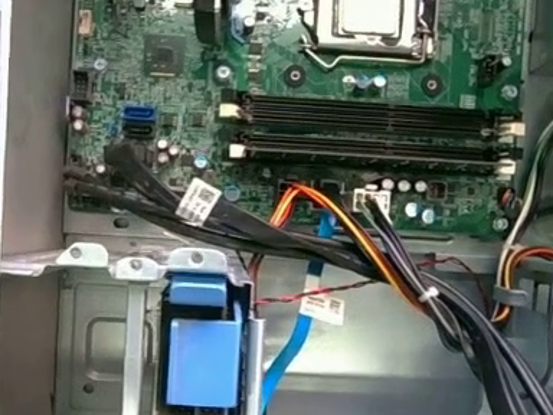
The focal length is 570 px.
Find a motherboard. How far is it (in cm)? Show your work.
Pixel: (343, 42)
Opposite edges: (73, 48), (522, 68)
Apparent size = √((522 − 73)² + (68 − 48)²) = 449 px
Physical size ≈ 24.4 cm
Depth = focal length × physical size ÷ apparent size = 570 × 24.4 ÷ 449 = 31.0 cm
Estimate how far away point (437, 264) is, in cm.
32.1
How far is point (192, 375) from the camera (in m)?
0.172
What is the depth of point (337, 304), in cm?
27.9
